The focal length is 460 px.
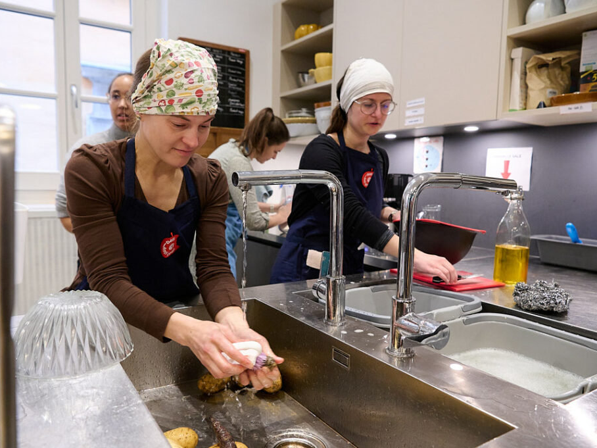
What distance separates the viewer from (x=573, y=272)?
1608mm

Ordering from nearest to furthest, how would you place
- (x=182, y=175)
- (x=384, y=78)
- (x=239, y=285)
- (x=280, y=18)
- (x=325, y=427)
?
1. (x=325, y=427)
2. (x=182, y=175)
3. (x=384, y=78)
4. (x=239, y=285)
5. (x=280, y=18)

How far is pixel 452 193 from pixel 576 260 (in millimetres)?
775

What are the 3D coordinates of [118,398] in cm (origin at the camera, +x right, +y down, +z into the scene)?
(-23, 22, 58)

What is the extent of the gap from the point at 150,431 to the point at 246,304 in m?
0.58

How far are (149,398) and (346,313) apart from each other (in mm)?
451

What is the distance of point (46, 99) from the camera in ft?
8.87

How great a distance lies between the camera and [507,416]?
57 centimetres

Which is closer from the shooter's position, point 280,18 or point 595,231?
point 595,231

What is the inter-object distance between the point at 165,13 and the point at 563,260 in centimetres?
255

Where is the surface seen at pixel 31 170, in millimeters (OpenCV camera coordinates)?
(-1602, -319, 2721)

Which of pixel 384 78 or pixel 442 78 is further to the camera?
pixel 442 78

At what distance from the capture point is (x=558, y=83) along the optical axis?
1677 mm

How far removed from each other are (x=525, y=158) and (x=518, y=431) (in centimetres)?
170

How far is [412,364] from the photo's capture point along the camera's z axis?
28.5 inches

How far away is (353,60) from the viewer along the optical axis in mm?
2388

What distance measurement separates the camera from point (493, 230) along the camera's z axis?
2.13 meters

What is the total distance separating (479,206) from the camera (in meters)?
2.18

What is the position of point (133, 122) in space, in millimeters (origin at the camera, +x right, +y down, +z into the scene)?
(-477, -293, 1313)

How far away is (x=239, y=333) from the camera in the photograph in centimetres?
89

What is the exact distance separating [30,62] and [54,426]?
9.06ft

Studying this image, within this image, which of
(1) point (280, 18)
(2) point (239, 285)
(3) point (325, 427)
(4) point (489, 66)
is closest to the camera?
(3) point (325, 427)

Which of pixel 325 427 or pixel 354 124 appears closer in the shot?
pixel 325 427
